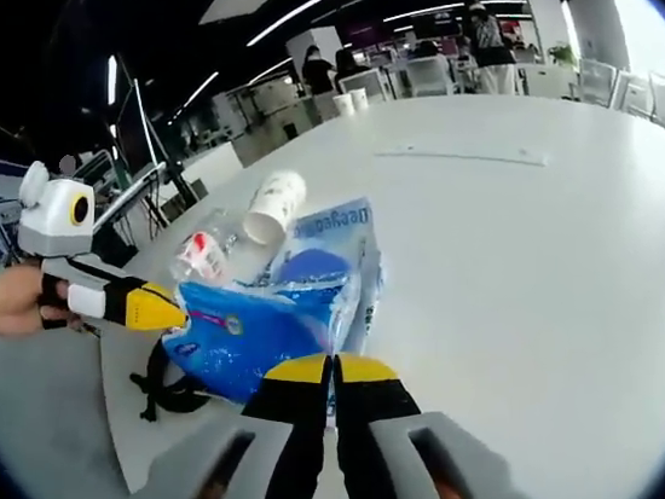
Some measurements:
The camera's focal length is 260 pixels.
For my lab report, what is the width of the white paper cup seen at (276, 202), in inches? 2.1 in
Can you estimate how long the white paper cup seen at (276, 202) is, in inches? 4.0 in
